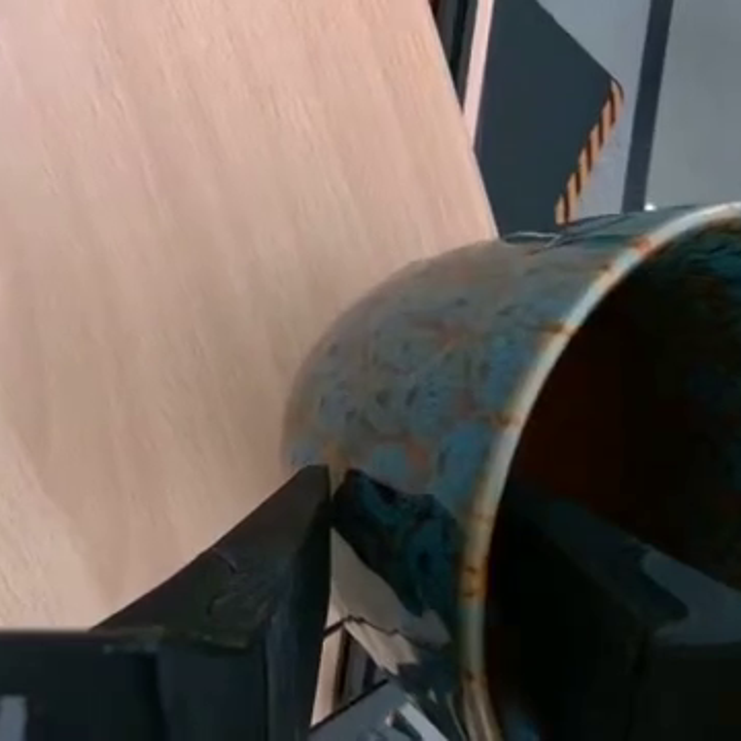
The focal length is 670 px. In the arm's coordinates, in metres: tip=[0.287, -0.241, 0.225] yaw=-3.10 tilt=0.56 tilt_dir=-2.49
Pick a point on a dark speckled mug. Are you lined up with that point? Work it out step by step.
Dark speckled mug: pixel (606, 443)
Where the gripper would land: (247, 427)
Gap right in the picture: about 0.057 m
Gap up in the picture: about 0.002 m
Picture right, in the arm's axes = (cos(yaw), sin(yaw)) = (cos(-3.10), sin(-3.10)) = (-0.999, -0.042)
Picture up, in the arm's axes = (-sin(yaw), cos(yaw)) = (0.042, -0.999)
Move = gap right * picture right + gap up * picture up = 0.057 * (-0.999, -0.042) + 0.002 * (0.042, -0.999) = (-0.057, -0.004) m
New position = tip + move = (0.287, -0.241) + (-0.057, -0.004) = (0.230, -0.245) m
Distance to move = sqrt((-0.057)^2 + (-0.004)^2) = 0.057 m
Lined up (within 0.02 m)? 0.057 >= 0.02, so no
